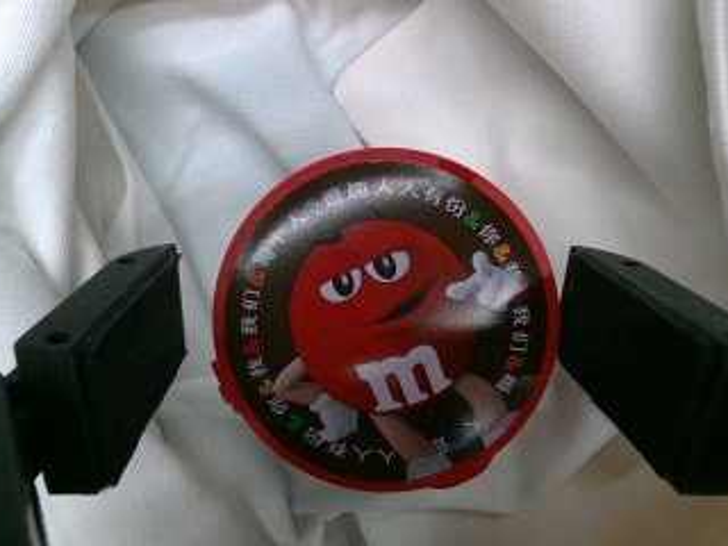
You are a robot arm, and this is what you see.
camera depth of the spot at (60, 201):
13 cm
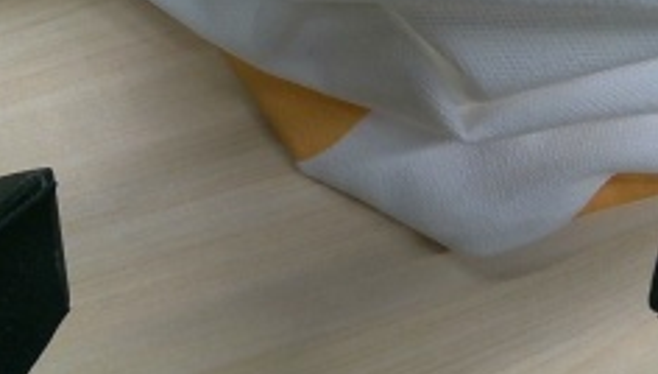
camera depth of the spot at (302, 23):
12 cm
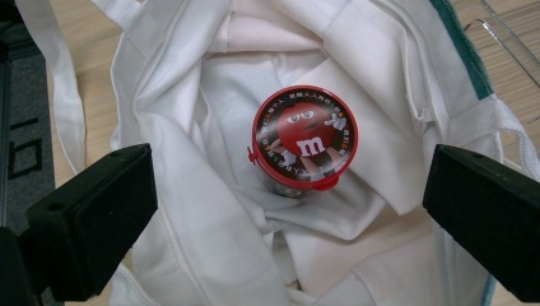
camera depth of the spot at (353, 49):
23 cm
